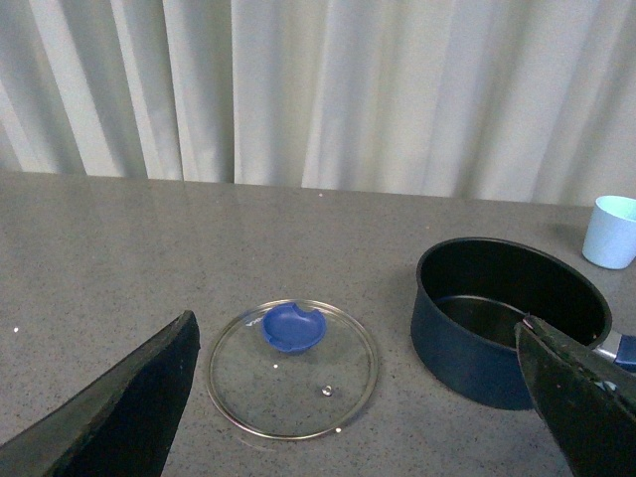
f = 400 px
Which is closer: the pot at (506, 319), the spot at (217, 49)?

The pot at (506, 319).

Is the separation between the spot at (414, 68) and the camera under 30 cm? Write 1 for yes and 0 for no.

0

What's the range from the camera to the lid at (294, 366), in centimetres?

38.9 cm.

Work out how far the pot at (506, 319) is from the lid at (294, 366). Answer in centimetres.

24.7 cm.

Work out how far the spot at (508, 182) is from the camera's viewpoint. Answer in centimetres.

70.4 cm.

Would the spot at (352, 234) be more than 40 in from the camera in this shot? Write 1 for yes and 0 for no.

0

